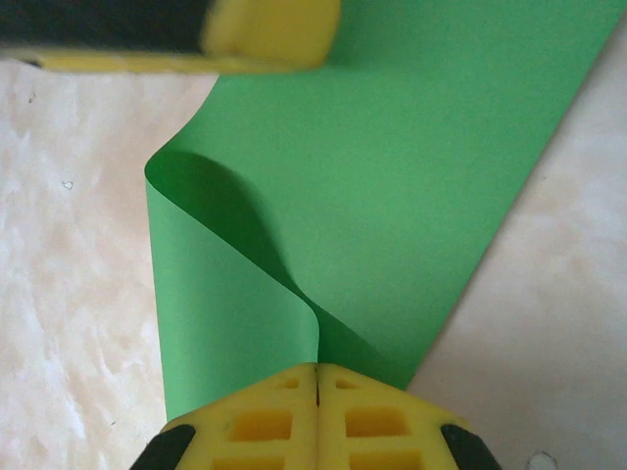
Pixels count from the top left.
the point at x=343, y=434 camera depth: 6.2 cm.
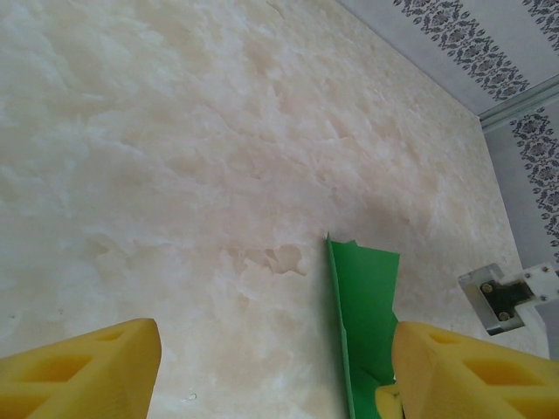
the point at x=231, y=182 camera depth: 28.8 cm.
